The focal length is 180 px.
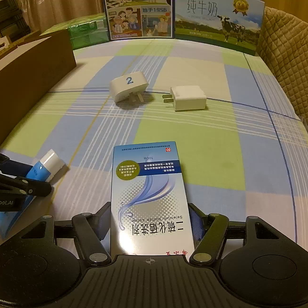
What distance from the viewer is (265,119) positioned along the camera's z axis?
0.265 metres

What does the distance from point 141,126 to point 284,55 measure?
0.645 m

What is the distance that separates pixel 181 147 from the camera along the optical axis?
0.230 m

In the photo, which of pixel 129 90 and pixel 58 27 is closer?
pixel 129 90

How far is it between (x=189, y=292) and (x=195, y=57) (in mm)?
485

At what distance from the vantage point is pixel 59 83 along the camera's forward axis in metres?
0.366

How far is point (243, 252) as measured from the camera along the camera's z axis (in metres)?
0.055

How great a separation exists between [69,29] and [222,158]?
2.008ft

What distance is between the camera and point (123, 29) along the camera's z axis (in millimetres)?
488

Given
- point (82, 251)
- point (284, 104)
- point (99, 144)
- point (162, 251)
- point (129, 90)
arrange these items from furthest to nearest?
point (284, 104) → point (129, 90) → point (99, 144) → point (162, 251) → point (82, 251)

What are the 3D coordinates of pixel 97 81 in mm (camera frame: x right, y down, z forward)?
(-123, -161, 350)

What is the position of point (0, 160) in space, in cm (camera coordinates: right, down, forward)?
(-18.0, 0.5, 15.0)

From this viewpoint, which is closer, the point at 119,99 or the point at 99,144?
the point at 99,144

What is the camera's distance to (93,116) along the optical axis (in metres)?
0.278

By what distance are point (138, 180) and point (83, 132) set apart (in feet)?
0.522

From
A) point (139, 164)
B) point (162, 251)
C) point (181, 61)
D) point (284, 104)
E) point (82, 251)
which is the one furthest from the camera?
point (181, 61)

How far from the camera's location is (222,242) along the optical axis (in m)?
0.066

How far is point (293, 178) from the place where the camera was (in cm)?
19.1

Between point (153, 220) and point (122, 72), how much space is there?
346 mm

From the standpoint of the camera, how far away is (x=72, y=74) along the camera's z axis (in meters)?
0.387

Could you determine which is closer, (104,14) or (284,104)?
(284,104)

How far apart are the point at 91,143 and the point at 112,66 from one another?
247mm

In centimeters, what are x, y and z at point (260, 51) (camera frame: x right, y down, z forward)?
(39.6, -38.8, 48.9)
